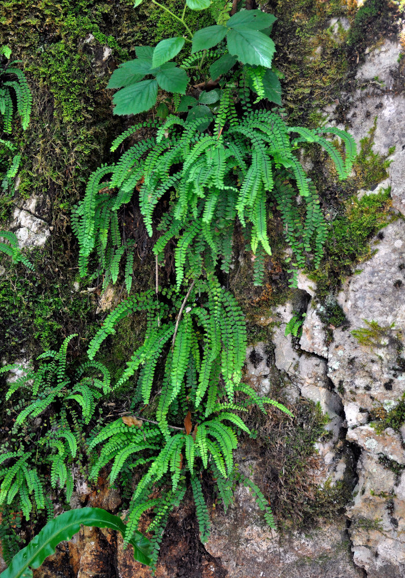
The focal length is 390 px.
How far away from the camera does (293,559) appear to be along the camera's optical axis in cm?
320

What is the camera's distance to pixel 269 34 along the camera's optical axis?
3.05 meters

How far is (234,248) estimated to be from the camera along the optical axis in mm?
3342

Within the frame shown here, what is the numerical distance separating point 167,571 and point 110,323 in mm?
2121

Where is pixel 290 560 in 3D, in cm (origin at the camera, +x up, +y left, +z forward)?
(-222, -72, 320)

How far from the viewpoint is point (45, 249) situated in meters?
3.54

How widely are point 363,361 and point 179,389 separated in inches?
57.3

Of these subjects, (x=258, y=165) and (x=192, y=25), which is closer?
(x=258, y=165)

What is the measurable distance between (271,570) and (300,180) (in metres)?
3.10

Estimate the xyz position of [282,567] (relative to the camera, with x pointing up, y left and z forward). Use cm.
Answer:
(-227, -66, 320)

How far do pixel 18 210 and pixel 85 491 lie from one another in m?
2.59

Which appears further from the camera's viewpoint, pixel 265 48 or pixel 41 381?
pixel 41 381

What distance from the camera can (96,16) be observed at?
348cm

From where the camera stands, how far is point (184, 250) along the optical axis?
2.91 m

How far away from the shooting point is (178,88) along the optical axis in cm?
278

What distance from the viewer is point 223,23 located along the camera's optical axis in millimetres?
2885

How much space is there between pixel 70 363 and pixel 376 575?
10.00 ft

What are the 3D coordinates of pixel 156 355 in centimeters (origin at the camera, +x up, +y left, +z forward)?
(-53, 37, 309)

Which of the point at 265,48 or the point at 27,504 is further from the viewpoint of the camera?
the point at 27,504

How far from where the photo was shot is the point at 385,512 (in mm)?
3002

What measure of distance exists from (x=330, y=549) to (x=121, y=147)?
3843 millimetres
